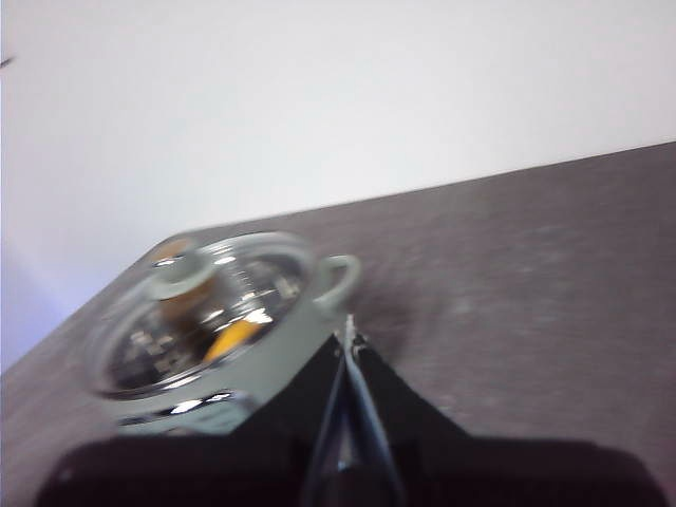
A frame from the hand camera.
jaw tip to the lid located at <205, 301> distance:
0.441 meters
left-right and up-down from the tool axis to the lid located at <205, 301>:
left by 0.160 meters, down by 0.177 meters
